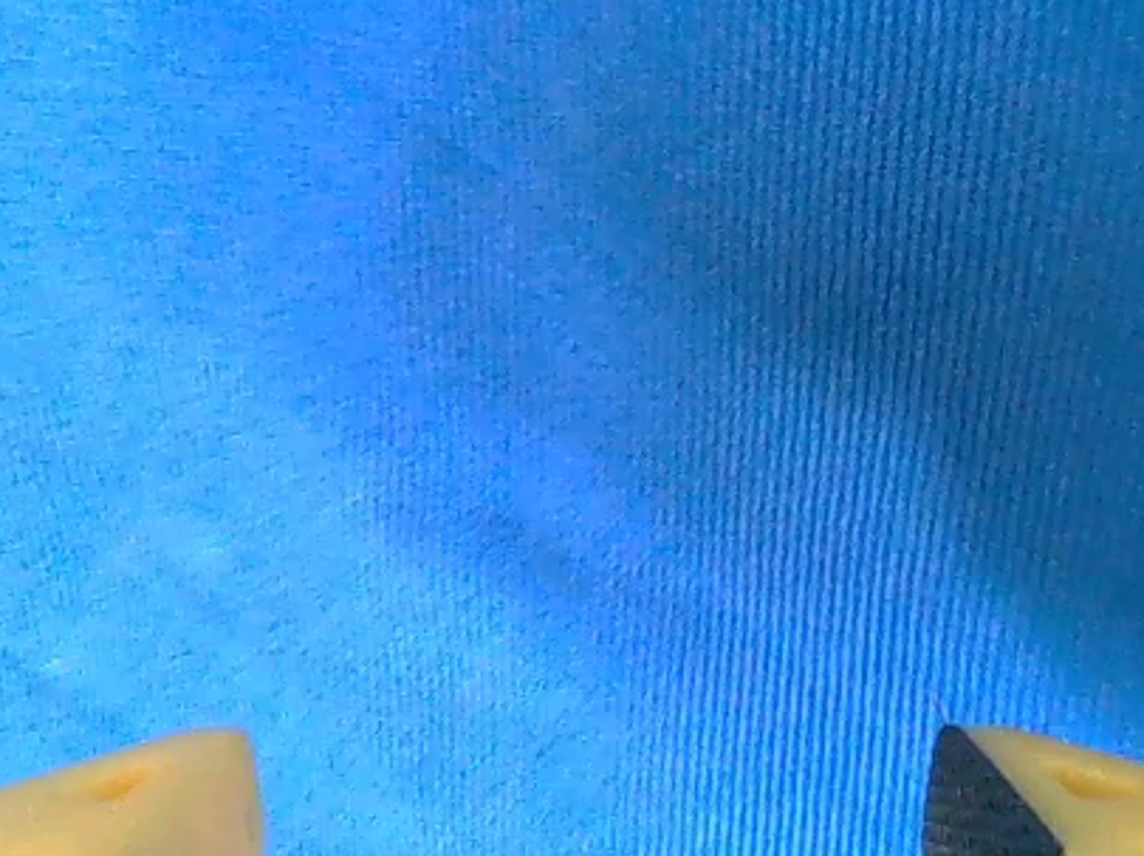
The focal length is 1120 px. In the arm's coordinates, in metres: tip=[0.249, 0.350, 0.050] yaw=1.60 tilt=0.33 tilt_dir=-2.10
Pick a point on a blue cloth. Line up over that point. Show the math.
Blue cloth: pixel (588, 258)
Going straight down, the gripper lands at: (685, 592)
Gap right in the picture ~ -0.011 m
Gap up in the picture ~ 0.038 m
Picture right, in the arm's axes = (cos(yaw), sin(yaw)) = (cos(1.60), sin(1.60)) = (-0.029, 1.000)
Picture up, in the arm's axes = (-sin(yaw), cos(yaw)) = (-1.000, -0.029)
Move = gap right * picture right + gap up * picture up = -0.011 * (-0.029, 1.000) + 0.038 * (-1.000, -0.029) = (-0.038, -0.012) m
Goal = tip + move = (0.249, 0.350) + (-0.038, -0.012) = (0.211, 0.338) m
Distance to move = sqrt((-0.038)**2 + (-0.012)**2) = 0.040 m
Already lined up (within 0.02 m)? 0.040 >= 0.02, so no
